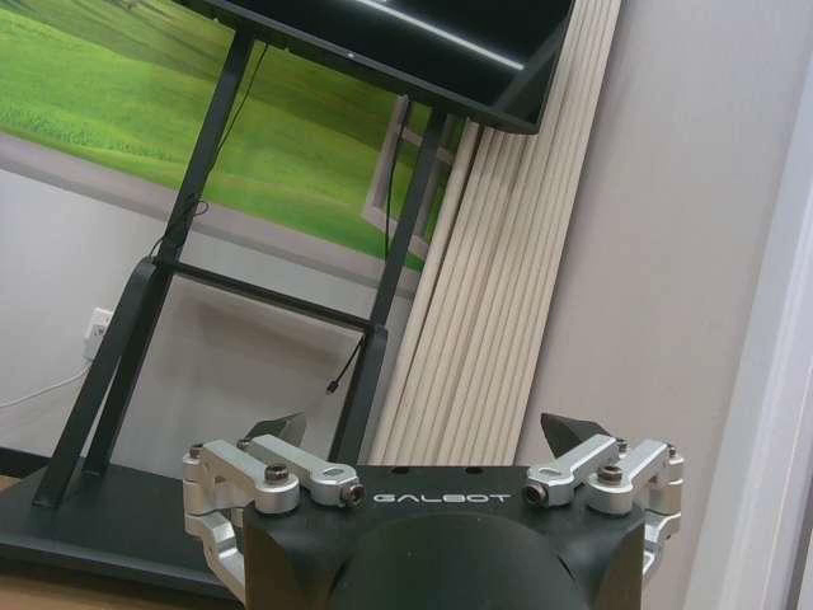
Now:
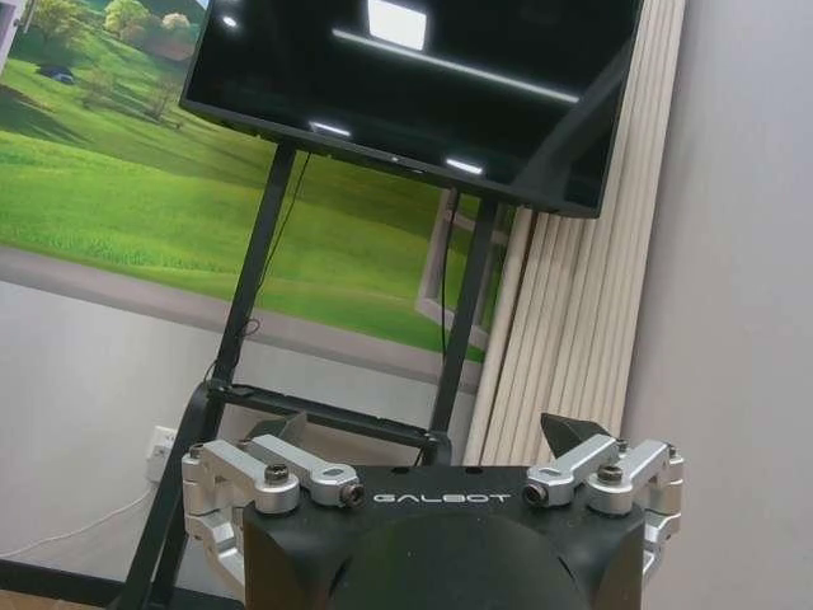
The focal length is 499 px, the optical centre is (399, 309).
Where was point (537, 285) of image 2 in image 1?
[477, 196]
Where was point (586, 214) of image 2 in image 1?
[528, 130]
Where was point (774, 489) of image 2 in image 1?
[663, 361]
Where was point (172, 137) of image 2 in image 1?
[122, 17]
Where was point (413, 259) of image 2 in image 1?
[362, 168]
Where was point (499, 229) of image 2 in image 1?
[445, 147]
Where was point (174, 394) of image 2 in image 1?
[115, 278]
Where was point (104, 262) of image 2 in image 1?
[45, 138]
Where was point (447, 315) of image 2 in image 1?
[391, 224]
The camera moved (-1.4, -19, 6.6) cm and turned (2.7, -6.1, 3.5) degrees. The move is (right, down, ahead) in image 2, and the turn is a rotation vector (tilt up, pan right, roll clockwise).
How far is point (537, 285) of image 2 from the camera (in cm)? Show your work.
In image 1: (477, 196)
Lens distortion: small
With the camera's turn undone = (477, 196) rotated by (-2.7, 6.1, -3.5) degrees = (525, 212)
Disparity in y = 212 - 285 = -73 px
Pixels from centre = 212 - 309 = -97 px
Depth = (focal length × move down - pixels from centre × move ahead) / disparity = (499 × (-19) - (-97) × 6.6) / (-73) = (-9481 - (-640.2)) / (-73) = -8840.8 / (-73) = 121.1 cm
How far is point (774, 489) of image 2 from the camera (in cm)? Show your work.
In image 1: (663, 361)
Lens distortion: small
With the camera's turn undone = (663, 361) rotated by (-2.7, 6.1, -3.5) degrees = (741, 370)
Disparity in y = 370 - 489 = -119 px
Pixels from centre = 370 - 309 = 61 px
Depth = (focal length × move down - pixels from centre × move ahead) / disparity = (499 × (-19) - 61 × 6.6) / (-119) = (-9481 - 402.6) / (-119) = -9883.6 / (-119) = 83.1 cm
